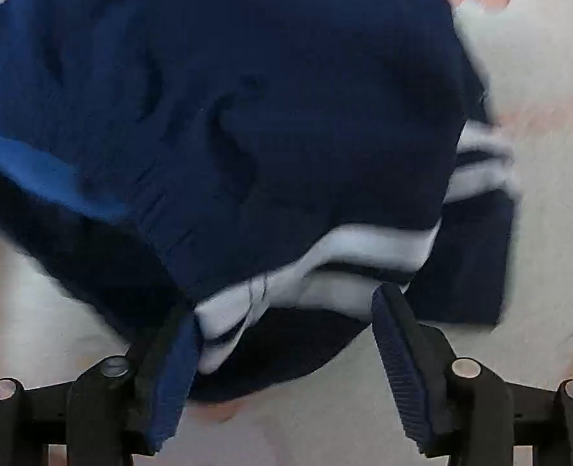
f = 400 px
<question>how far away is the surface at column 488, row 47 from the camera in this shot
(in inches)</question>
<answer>In camera coordinates, the surface at column 488, row 47 has a depth of 6.0 in.</answer>
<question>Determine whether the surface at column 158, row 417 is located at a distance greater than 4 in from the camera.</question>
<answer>No.</answer>
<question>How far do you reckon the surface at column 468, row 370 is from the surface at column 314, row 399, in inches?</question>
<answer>A straight line from the surface at column 468, row 370 to the surface at column 314, row 399 would be 3.5 in long.</answer>
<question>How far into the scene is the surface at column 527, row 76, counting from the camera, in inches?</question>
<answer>Seen from the camera, the surface at column 527, row 76 lies at a depth of 5.9 in.</answer>
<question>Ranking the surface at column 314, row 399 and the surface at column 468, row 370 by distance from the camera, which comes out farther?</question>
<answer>As for the surface at column 314, row 399 and the surface at column 468, row 370, the farther away is the surface at column 314, row 399.</answer>
